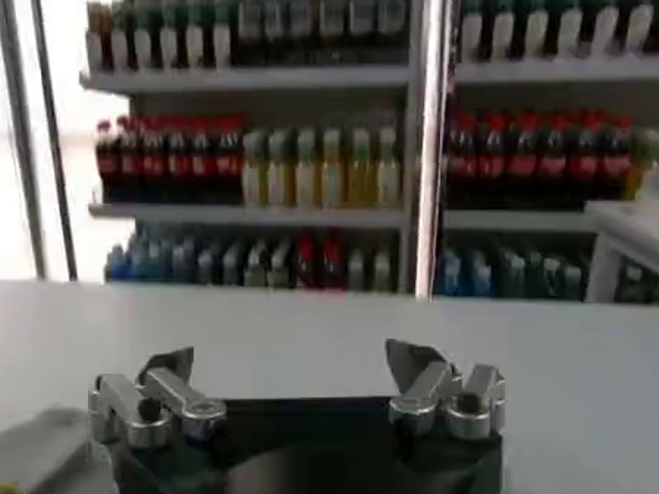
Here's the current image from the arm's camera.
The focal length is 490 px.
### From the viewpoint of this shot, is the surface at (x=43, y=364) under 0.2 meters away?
No

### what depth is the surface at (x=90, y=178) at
1.98 meters

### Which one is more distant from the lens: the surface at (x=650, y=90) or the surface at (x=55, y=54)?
The surface at (x=55, y=54)

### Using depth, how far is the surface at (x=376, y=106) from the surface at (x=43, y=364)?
1.06 meters

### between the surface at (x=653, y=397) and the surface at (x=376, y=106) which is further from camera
The surface at (x=376, y=106)

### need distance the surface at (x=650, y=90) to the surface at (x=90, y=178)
1.93 meters

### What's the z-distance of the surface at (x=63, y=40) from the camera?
1.81 meters

